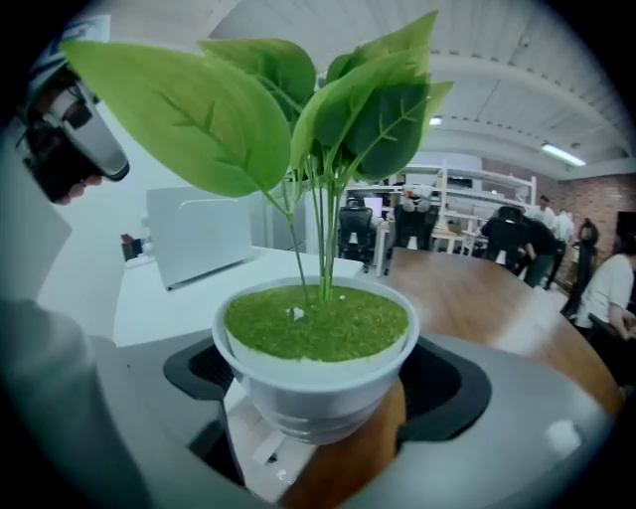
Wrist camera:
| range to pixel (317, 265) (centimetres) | 46.0 |
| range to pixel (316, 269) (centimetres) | 43.2 |
